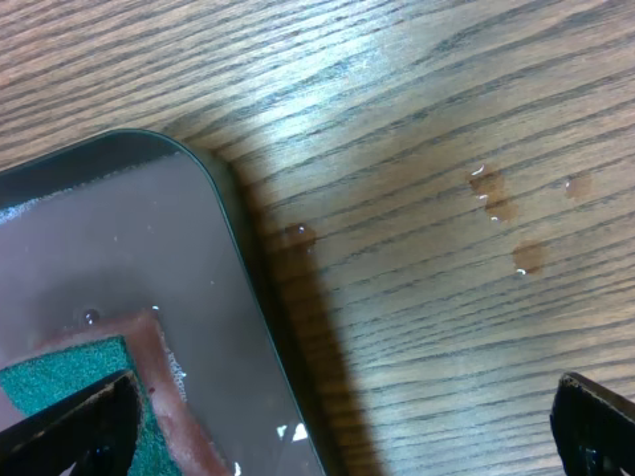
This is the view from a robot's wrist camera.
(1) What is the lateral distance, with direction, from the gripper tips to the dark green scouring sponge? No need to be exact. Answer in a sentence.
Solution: The TCP must translate sideways to align with the dark green scouring sponge, by 5 inches left.
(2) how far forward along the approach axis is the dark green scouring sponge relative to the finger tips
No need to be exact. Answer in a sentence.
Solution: In the pointing direction, the distance still to close between the jaws and the dark green scouring sponge is 2 inches.
